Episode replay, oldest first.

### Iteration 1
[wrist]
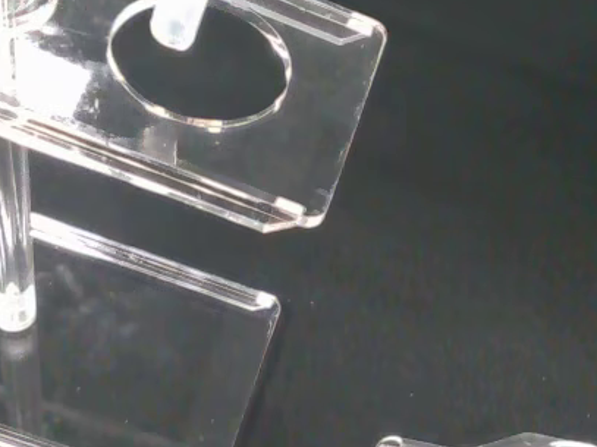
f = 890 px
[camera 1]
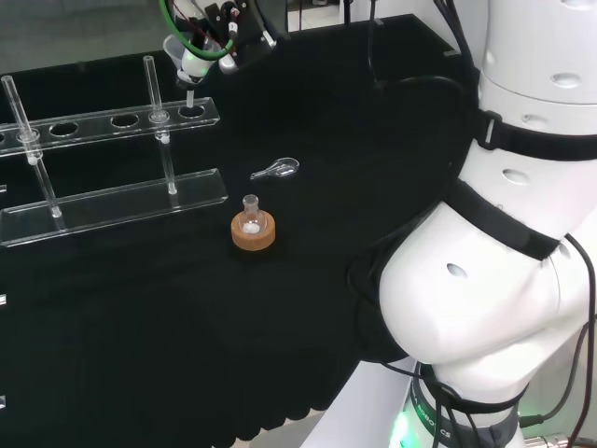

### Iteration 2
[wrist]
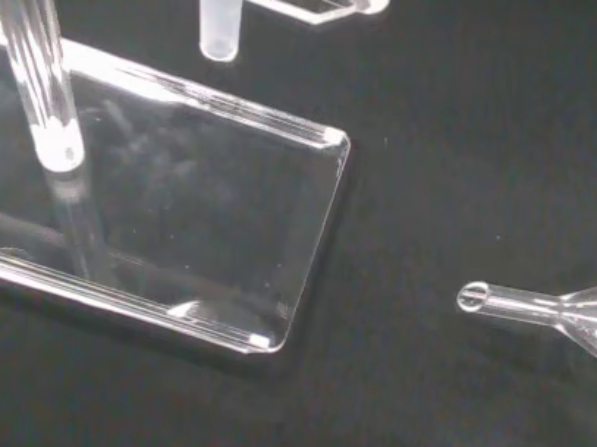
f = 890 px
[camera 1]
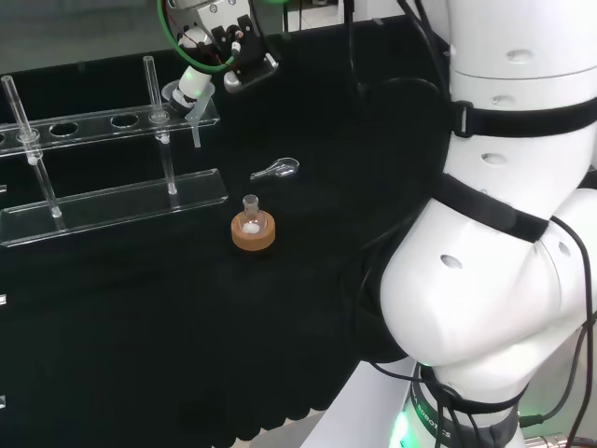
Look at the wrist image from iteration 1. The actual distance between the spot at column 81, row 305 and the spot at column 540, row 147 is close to 0.260 meters.
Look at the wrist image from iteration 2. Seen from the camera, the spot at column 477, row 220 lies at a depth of 0.350 meters.
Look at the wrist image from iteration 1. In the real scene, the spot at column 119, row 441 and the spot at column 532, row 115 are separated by 0.291 meters, point to point.
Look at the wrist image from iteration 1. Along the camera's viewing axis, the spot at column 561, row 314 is 0.428 meters out.
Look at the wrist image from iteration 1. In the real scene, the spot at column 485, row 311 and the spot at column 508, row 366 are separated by 0.029 meters, point to point.
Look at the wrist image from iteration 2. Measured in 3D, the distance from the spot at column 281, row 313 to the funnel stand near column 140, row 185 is 0.072 meters.
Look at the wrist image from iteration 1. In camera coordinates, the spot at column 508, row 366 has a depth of 0.405 meters.
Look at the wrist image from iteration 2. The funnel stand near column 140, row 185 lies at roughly 0.340 meters from the camera.
